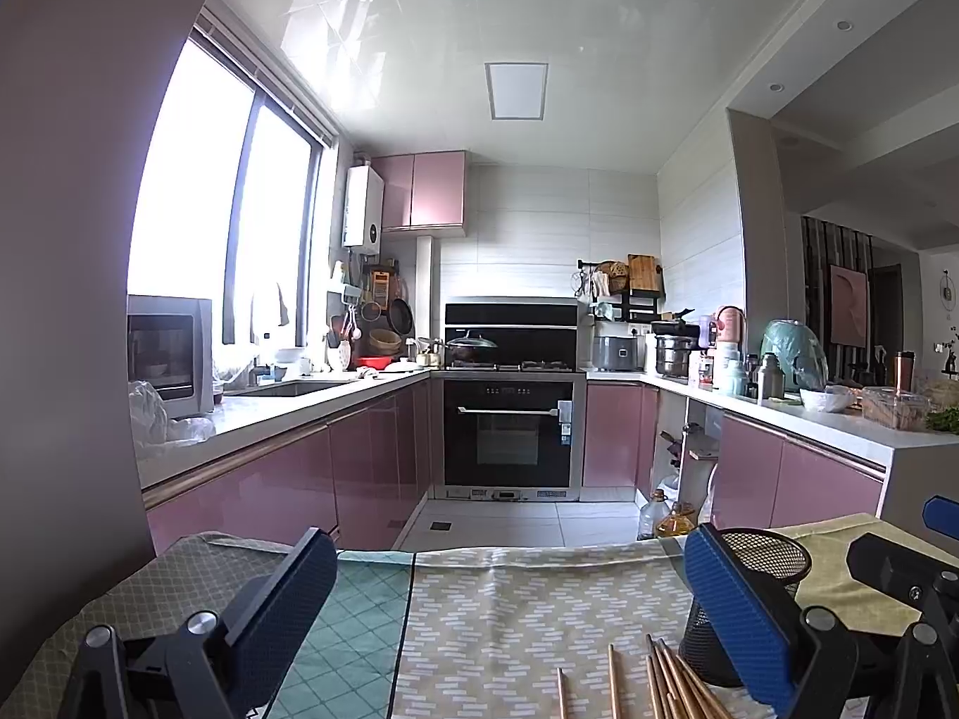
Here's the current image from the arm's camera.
**Quick check: the built-in oven at (512, 429) wider than 0.53m? Answer yes or no.**
yes

**Checking: how far is the chopstick at (614, 692) from my camera right now? In meters, please. Tell me briefly.**
Estimated at 0.25m.

**distance from camera to the built-in oven at (512, 429)? In meters, please. Tell me briefly.**
The built-in oven at (512, 429) sits about 2.55m away.

**Say how far the built-in oven at (512, 429) is from the chopstick at (614, 692). In meters, please. Tell me briefly.**
Close to 2.31m.

